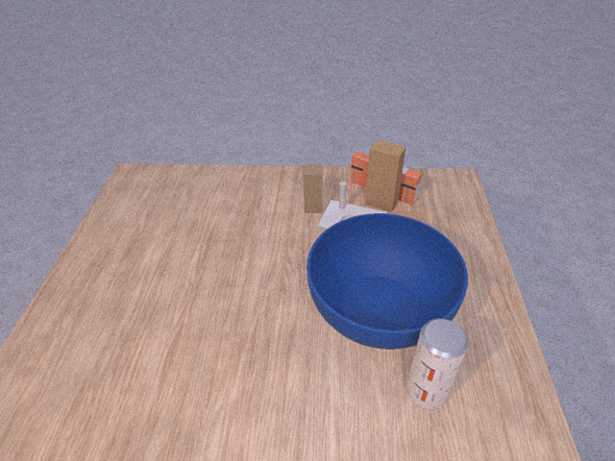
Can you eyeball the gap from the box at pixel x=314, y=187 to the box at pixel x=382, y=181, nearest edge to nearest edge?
85 mm
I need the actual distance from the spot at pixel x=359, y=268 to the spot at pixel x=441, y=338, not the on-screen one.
249 mm
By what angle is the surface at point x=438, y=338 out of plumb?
90°
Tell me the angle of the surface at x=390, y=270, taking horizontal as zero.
36°
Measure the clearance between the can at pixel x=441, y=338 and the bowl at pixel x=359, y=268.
7 mm
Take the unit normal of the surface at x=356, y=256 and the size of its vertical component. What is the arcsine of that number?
42°
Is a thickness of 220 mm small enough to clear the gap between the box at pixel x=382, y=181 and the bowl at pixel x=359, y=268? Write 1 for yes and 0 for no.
0
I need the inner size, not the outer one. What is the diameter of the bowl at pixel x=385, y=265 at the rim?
216 mm
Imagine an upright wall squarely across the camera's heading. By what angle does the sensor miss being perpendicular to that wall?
47°
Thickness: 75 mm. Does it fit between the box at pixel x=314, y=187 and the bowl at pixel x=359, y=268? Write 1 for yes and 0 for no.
1
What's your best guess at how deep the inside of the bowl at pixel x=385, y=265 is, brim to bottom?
91 mm
